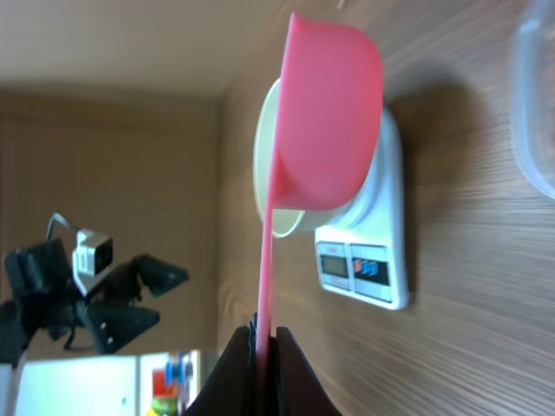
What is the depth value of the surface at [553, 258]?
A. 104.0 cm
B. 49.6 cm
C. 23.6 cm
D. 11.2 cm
C. 23.6 cm
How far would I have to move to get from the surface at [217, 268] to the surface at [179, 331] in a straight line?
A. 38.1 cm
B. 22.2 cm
B. 22.2 cm
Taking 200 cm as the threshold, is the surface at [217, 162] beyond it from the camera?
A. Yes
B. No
B. No
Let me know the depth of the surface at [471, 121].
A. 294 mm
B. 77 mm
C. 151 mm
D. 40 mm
A. 294 mm
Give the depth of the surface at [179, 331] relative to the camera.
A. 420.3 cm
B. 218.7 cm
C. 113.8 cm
C. 113.8 cm
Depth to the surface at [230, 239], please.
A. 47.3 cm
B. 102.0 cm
B. 102.0 cm
